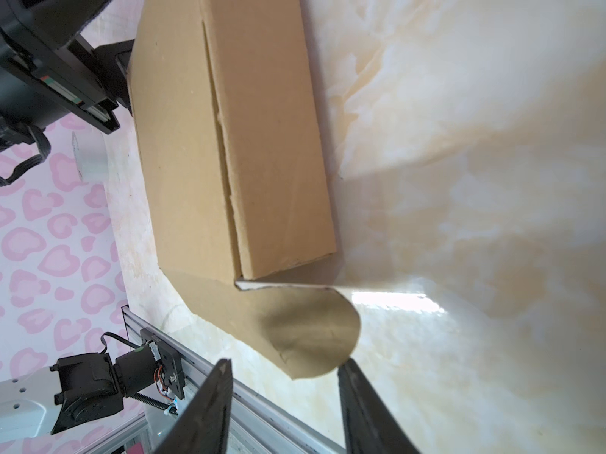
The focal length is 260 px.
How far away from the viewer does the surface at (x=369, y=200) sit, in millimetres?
129 millimetres
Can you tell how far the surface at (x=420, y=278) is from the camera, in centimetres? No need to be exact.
12 centimetres
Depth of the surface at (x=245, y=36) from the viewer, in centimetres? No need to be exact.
11 centimetres
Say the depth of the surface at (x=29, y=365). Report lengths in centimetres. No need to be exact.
53 centimetres
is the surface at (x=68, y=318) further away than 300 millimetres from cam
Yep
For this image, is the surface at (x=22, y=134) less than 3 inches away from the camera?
Nope
